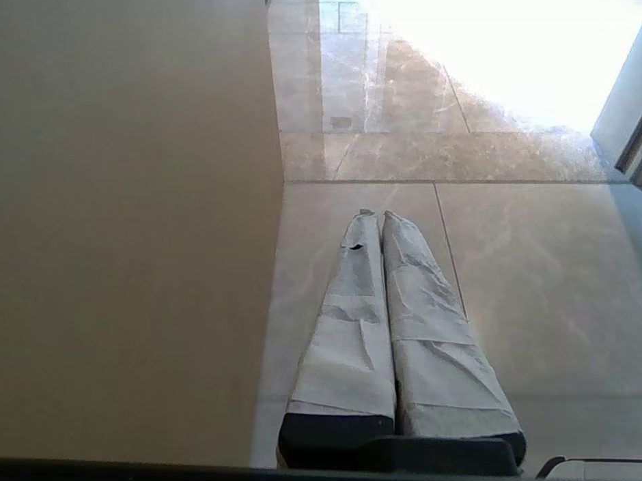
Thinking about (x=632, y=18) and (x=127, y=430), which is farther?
(x=632, y=18)

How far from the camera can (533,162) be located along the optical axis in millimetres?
1248

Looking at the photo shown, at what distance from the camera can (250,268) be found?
712 millimetres

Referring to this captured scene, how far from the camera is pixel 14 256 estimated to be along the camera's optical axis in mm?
190

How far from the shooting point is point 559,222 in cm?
106.8

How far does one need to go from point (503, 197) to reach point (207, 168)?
0.893 m

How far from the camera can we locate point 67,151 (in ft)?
0.750

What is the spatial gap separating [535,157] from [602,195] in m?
0.209

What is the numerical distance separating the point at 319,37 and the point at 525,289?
1456 millimetres

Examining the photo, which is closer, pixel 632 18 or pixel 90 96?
pixel 90 96

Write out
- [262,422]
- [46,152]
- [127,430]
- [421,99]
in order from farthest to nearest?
[421,99] > [262,422] > [127,430] > [46,152]

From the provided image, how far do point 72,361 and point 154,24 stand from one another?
249mm

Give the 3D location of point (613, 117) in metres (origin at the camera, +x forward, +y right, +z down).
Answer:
(1.233, 0.832, -0.349)

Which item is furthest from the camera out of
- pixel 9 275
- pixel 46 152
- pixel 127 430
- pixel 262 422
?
pixel 262 422

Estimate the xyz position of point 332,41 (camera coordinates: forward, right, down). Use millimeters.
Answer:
(1889, 48, -842)

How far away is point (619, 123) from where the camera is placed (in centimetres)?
120.4

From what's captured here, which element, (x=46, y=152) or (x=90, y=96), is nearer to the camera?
(x=46, y=152)

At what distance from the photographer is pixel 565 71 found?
5.442ft

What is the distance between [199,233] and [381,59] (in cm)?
153.7

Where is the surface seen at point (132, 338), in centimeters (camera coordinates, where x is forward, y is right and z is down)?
(29.8, -12.5, 6.6)

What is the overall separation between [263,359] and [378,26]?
170.6 cm

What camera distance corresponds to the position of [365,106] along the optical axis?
1487 millimetres

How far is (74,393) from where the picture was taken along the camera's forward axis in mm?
231
